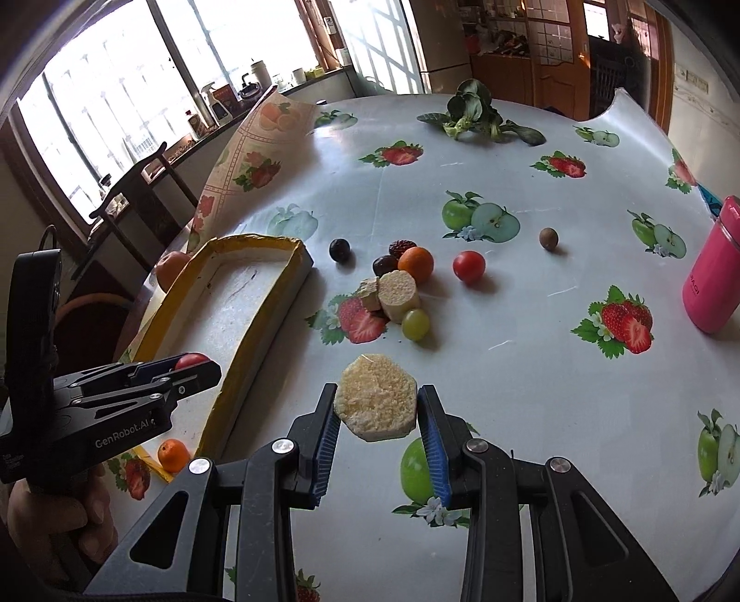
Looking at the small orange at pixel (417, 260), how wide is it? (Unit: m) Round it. around 0.03 metres
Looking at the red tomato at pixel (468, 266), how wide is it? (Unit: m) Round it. around 0.03 metres
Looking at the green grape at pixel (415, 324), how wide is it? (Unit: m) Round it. around 0.02 metres
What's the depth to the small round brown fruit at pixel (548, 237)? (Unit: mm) around 244 millimetres
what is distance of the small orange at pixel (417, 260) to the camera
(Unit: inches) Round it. around 10 inches
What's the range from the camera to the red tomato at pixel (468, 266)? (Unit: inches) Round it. around 10 inches
